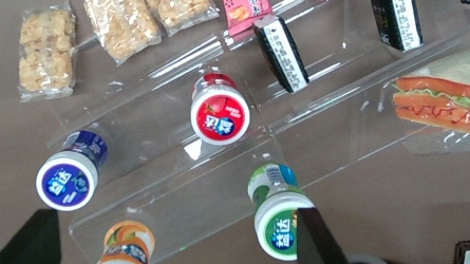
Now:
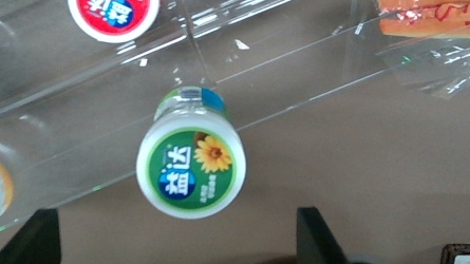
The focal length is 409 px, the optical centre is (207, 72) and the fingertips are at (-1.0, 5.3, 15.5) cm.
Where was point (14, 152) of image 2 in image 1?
[153, 216]
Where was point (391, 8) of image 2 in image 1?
[402, 103]
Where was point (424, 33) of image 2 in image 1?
[426, 122]
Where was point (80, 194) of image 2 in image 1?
[198, 240]
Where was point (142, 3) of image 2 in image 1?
[239, 119]
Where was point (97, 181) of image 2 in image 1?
[209, 230]
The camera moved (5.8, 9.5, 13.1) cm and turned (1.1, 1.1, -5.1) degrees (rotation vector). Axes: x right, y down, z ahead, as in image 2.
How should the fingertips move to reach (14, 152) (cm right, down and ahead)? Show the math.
Match in image 1: (153, 216)
Lens distortion: small
With the camera's turn undone = (153, 216) rotated by (-1.1, -1.1, 5.1) degrees = (132, 220)
Shift in x = 132 - 14 = 118 px
Pixels from centre = 132 - 207 = -75 px
Depth = (focal length · move right - pixels from centre · move ahead) / shift = (409 · 5.8 - (-75) · 13.1) / 118 = (2372.2 - (-982.5)) / 118 = 3354.7 / 118 = 28.4 cm
Right of the camera = (x - centre x) · depth / focal length = (14 - 207) · 28.4 / 409 = -13.4 cm
Down from the camera = (y - centre y) · depth / focal length = (152 - 72) · 28.4 / 409 = 5.6 cm
Offset = (right, down, depth) - fingertips = (-13.4, 5.6, 28.4) - (-1.0, 5.3, 15.5) = (-12.4, 0.3, 12.9) cm
Between the fingers? no
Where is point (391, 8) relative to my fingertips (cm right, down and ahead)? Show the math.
Match in image 1: (402, 103)
Lens distortion: small
With the camera's turn undone = (402, 103) rotated by (-1.1, -1.1, 5.1) degrees = (389, 127)
Shift in y = 127 - 8 = 119 px
Pixels from centre = 127 - 72 = 55 px
Depth = (focal length · move down - pixels from centre · move ahead) / shift = (409 · 9.5 - 55 · 13.1) / 119 = (3885.5 - 720.5) / 119 = 3165 / 119 = 26.6 cm
Right of the camera = (x - centre x) · depth / focal length = (391 - 207) · 26.6 / 409 = 12.0 cm
Down from the camera = (y - centre y) · depth / focal length = (8 - 72) · 26.6 / 409 = -4.2 cm
Offset = (right, down, depth) - fingertips = (12.0, -4.2, 26.6) - (-1.0, 5.3, 15.5) = (13.0, -9.5, 11.1) cm
Between the fingers? no
